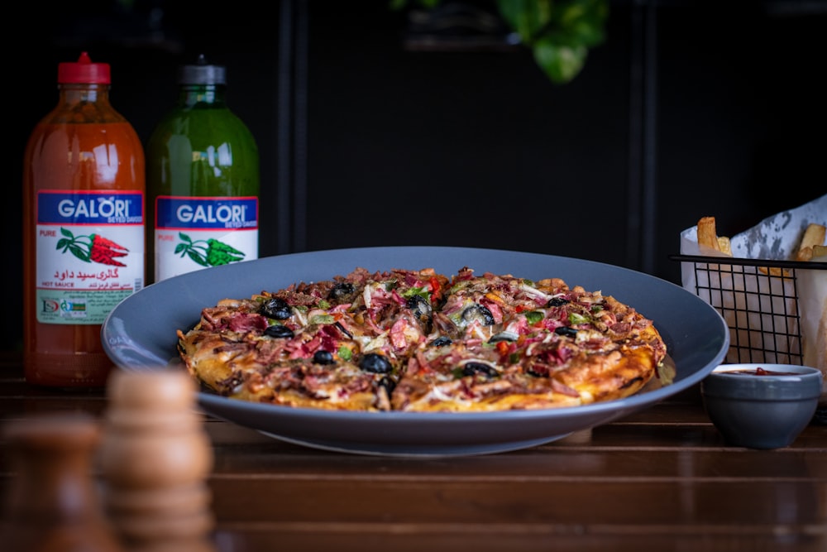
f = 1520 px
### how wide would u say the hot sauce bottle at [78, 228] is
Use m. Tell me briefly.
0.076 metres or so.

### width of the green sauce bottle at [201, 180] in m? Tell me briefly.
About 0.072 metres across.

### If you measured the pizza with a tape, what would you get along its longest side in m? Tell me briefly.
Approximately 0.271 metres.

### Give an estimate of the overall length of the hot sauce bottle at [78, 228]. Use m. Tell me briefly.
Estimated 0.204 metres.

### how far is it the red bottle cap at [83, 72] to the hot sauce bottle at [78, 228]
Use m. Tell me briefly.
0.100 metres or so.

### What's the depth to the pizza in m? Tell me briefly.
0.863 metres, roughly.

